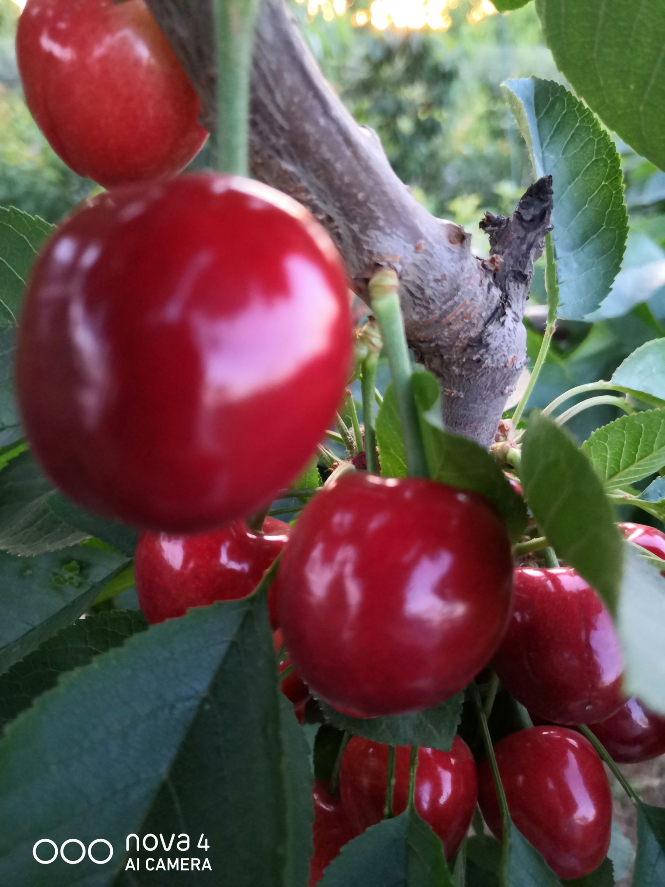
Question: How wide must the gripper open to fit around the cherry stem near [399, 365]? Answer in a sentence.
Answer: To grasp the cherry stem near [399, 365], the gripper must open about 2 millimeters.

Question: Teleop here, how wide is the red cherry near [181, 350] so I can set the jaws? Answer in a sentence.
Answer: A gripper closing on the red cherry near [181, 350] needs an opening of about 25 millimeters.

Question: closer one? the red cherry near [181, 350] / the cherry stem near [399, 365]
Answer in a sentence.
Answer: Of the red cherry near [181, 350] and the cherry stem near [399, 365], the camera is closer to the red cherry.

